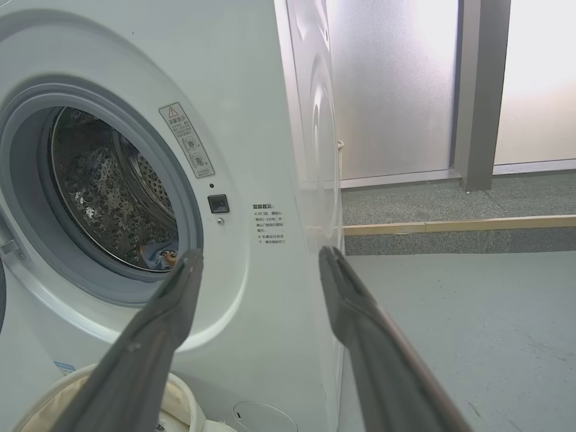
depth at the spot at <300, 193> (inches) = 11.9
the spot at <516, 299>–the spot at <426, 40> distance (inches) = 36.2
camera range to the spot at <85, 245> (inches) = 20.4
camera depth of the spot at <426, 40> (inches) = 43.9
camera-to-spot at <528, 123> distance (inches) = 45.9
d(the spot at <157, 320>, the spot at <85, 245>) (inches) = 22.2
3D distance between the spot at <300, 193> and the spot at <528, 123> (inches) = 50.5
